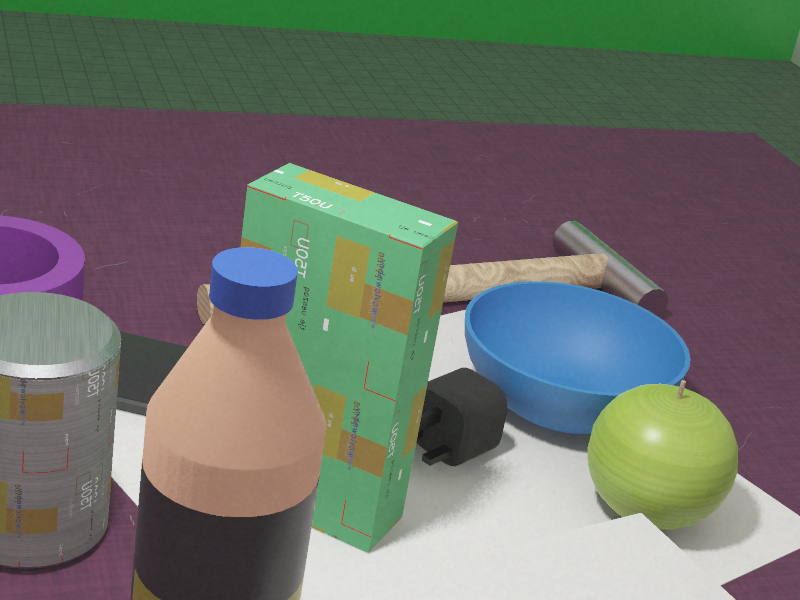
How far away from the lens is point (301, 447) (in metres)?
0.50

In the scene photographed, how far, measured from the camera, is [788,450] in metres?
0.84

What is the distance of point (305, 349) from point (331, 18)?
338.3cm

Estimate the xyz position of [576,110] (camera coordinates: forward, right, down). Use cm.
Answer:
(367.2, 46.5, -49.9)

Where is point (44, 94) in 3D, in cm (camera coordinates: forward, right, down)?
(318.2, -81.1, -46.9)

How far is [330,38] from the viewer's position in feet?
12.80

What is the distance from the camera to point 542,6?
411.0 centimetres

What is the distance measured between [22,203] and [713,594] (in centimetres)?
56.6

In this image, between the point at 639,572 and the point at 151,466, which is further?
the point at 639,572

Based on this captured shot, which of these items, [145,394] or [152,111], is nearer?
[145,394]

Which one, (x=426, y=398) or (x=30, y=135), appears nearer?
(x=426, y=398)

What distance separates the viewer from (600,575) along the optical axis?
2.158ft

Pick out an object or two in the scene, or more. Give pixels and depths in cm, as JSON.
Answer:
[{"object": "box", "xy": [358, 331], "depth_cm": 64.6}, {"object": "charger", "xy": [461, 417], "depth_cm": 75.1}]

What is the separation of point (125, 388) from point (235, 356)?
12.00 inches

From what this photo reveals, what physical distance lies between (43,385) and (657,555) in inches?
11.93

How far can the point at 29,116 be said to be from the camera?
1.13m

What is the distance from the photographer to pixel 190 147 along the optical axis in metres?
1.12

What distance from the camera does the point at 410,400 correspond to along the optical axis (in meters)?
0.67
